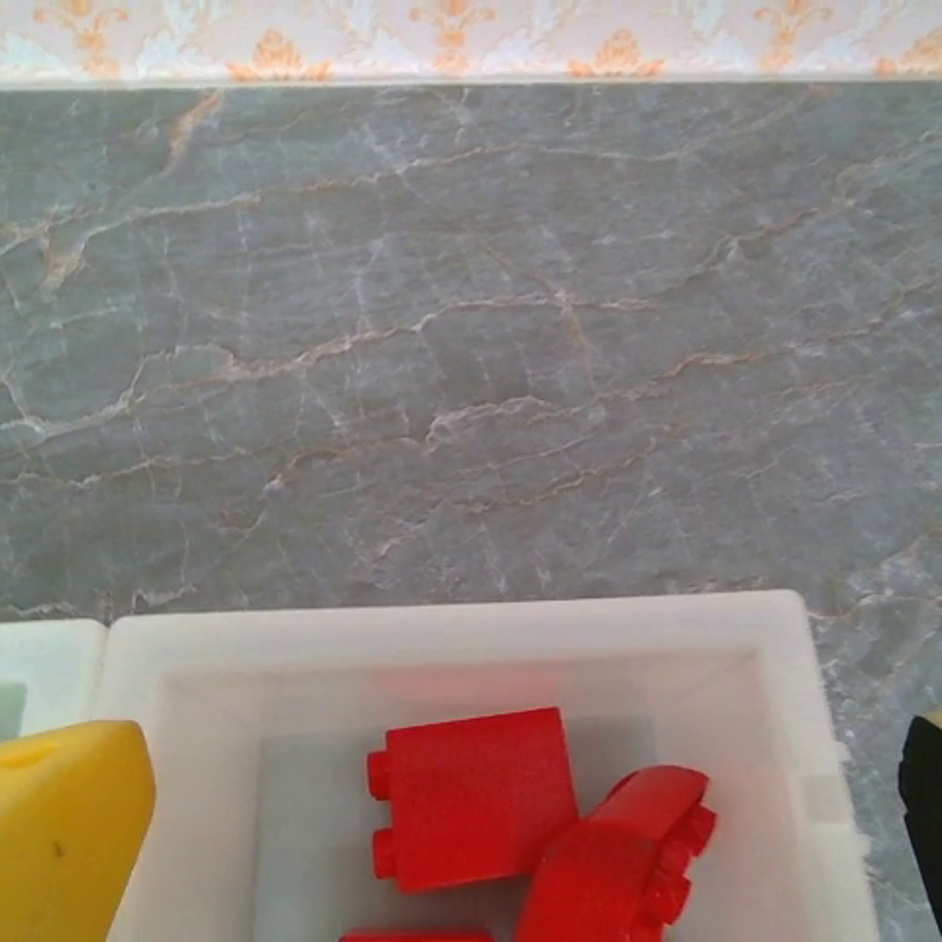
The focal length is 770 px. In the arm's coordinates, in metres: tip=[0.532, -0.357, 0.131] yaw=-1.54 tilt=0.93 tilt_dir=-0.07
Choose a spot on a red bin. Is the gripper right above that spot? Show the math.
Red bin: pixel (458, 627)
Going straight down, the gripper lands at: (476, 803)
Error right in the picture ≈ -0.006 m
Error up in the picture ≈ 0.025 m
Picture right, in the arm's axes = (cos(yaw), sin(yaw)) = (cos(-1.54), sin(-1.54)) = (0.031, -1.000)
Picture up, in the arm's axes = (-sin(yaw), cos(yaw)) = (1.000, 0.031)
Move = error right · picture right + error up · picture up = -0.006 · (0.031, -1.000) + 0.025 · (1.000, 0.031) = (0.025, 0.007) m
Goal = tip + move = (0.532, -0.357) + (0.025, 0.007) = (0.557, -0.350) m
Length of the move = √(0.025² + 0.007²) = 0.026 m
Lined up (within 0.02 m)? 0.026 ≥ 0.02, so no
